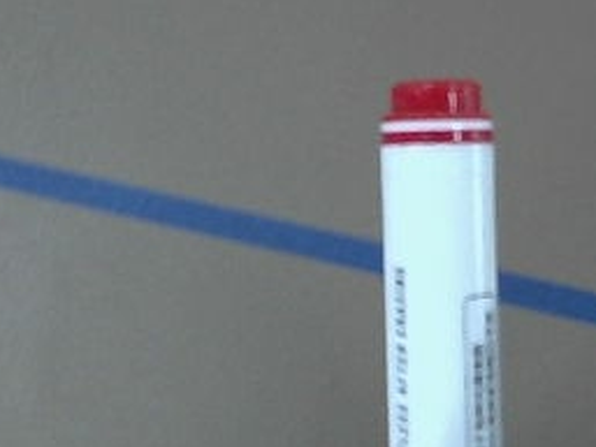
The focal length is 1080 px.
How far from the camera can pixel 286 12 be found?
0.30 m

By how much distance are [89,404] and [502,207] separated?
14.6 cm

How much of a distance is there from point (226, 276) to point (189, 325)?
20 mm

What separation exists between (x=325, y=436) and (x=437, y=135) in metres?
0.22

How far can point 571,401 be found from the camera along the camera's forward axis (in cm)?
32.6

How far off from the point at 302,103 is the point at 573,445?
133 mm

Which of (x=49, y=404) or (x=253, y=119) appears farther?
(x=49, y=404)

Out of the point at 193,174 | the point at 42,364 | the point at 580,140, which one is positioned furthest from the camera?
the point at 42,364

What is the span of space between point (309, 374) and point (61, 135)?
0.343 ft

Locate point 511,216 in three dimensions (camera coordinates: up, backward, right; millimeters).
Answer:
(2, -310, 62)

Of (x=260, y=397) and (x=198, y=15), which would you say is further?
(x=260, y=397)

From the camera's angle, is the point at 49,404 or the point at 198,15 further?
the point at 49,404

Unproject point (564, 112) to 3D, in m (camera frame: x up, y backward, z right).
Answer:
(0.031, -0.298, 0.075)

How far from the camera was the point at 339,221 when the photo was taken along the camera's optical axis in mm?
320

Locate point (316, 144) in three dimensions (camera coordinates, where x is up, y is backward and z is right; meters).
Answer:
(0.023, -0.314, 0.005)

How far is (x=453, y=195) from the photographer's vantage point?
13.7 cm

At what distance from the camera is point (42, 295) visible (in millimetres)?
344

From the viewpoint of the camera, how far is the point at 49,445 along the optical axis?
0.36m

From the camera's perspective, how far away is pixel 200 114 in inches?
12.47

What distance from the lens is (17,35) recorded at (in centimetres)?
31.8

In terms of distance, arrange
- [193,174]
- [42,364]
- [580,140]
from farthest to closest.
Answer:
[42,364] → [193,174] → [580,140]

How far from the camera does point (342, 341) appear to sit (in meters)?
0.33

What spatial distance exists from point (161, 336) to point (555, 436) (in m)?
0.12
